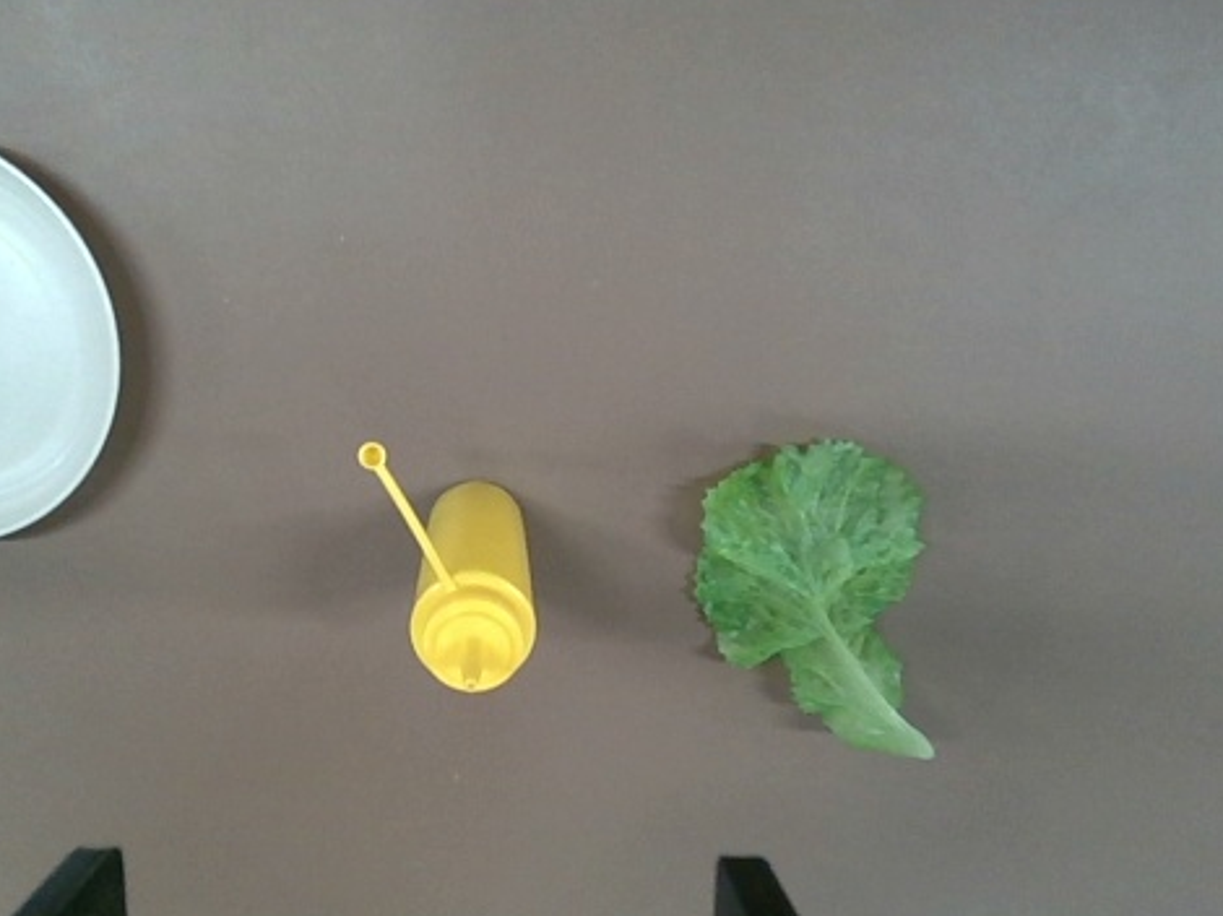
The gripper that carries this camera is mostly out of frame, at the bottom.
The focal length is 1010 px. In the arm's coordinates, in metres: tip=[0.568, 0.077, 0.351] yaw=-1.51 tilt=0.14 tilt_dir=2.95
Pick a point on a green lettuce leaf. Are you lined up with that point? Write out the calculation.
Green lettuce leaf: pixel (810, 532)
Spot straight below the gripper: (491, 452)
Offset right in the image: about 0.156 m
Offset up in the image: about -0.037 m
Image right, in the arm's axes = (cos(yaw), sin(yaw)) = (cos(-1.51), sin(-1.51)) = (0.061, -0.998)
Image up, in the arm's axes = (-sin(yaw), cos(yaw)) = (0.998, 0.061)
Move = offset right * image right + offset up * image up = 0.156 * (0.061, -0.998) + (-0.037) * (0.998, 0.061) = (-0.027, -0.158) m
Goal = tip + move = (0.568, 0.077) + (-0.027, -0.158) = (0.541, -0.081) m
Length of the move = sqrt((-0.027)^2 + (-0.158)^2) = 0.160 m
Lined up (within 0.02 m)? 0.160 >= 0.02, so no
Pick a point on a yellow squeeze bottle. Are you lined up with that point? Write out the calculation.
Yellow squeeze bottle: pixel (474, 610)
Spot straight below the gripper: (491, 452)
Offset right in the image: about -0.003 m
Offset up in the image: about -0.029 m
Image right, in the arm's axes = (cos(yaw), sin(yaw)) = (cos(-1.51), sin(-1.51)) = (0.061, -0.998)
Image up, in the arm's axes = (-sin(yaw), cos(yaw)) = (0.998, 0.061)
Move = offset right * image right + offset up * image up = -0.003 * (0.061, -0.998) + (-0.029) * (0.998, 0.061) = (-0.029, 0.001) m
Goal = tip + move = (0.568, 0.077) + (-0.029, 0.001) = (0.539, 0.078) m
Length of the move = sqrt((-0.029)^2 + 0.001^2) = 0.029 m
Lined up (within 0.02 m)? 0.029 >= 0.02, so no
